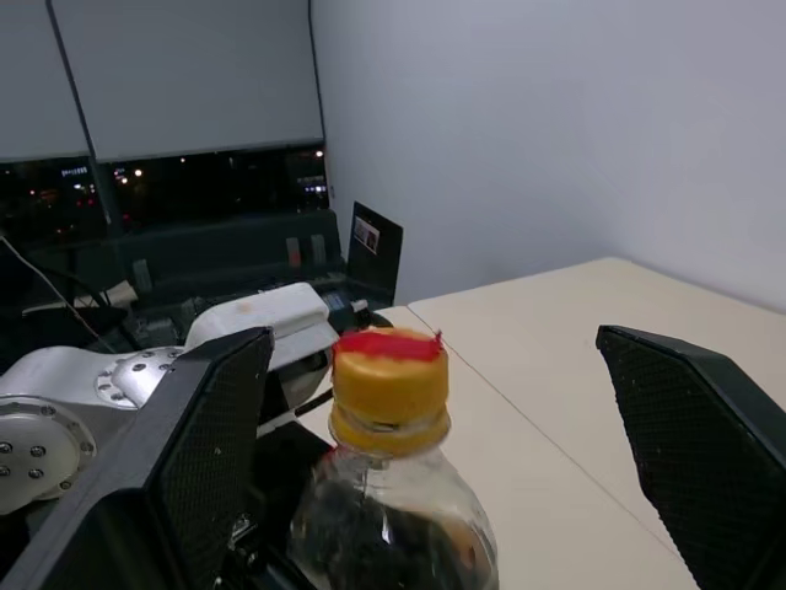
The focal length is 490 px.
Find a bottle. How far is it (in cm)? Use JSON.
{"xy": [388, 519], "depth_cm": 11.2}
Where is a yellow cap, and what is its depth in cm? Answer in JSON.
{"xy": [388, 369], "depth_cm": 10.0}
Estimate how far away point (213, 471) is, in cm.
7.1
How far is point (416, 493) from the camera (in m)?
0.114
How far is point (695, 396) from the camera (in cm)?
7.2
